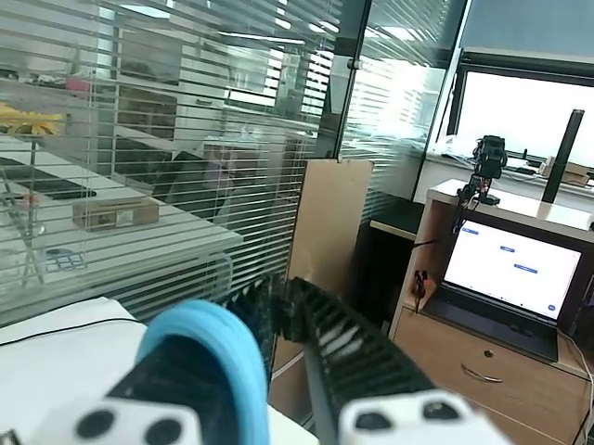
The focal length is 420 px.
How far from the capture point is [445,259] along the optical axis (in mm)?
1232

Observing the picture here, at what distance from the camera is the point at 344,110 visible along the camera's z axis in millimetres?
1181

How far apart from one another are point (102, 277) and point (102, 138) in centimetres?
25.4

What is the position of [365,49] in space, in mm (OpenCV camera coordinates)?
(199, -463, 1159)

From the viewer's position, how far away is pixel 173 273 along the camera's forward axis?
90.4cm

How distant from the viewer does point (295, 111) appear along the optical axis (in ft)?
3.378

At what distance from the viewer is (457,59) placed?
177.0 centimetres

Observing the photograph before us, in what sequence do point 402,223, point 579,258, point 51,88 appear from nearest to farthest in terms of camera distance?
1. point 51,88
2. point 579,258
3. point 402,223

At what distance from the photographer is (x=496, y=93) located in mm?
1806

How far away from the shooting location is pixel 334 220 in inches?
51.11

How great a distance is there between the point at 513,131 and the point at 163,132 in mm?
1602

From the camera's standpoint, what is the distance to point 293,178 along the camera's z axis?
111.2 centimetres

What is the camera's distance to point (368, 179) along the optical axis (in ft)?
4.609

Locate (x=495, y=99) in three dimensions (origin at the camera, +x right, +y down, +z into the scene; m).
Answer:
(0.870, -0.508, 1.815)

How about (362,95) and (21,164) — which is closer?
(21,164)

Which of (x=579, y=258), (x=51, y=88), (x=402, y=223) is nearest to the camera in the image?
(x=51, y=88)

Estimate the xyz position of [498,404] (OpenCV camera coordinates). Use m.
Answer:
(0.528, 0.481, 1.080)

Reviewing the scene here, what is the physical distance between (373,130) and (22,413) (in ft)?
3.809

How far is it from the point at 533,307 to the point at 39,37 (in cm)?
124.9

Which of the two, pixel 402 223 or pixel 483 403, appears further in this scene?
pixel 402 223

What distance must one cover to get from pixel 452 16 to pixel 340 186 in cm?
88.1

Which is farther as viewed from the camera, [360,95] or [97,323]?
[360,95]

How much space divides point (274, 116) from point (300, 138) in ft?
0.419
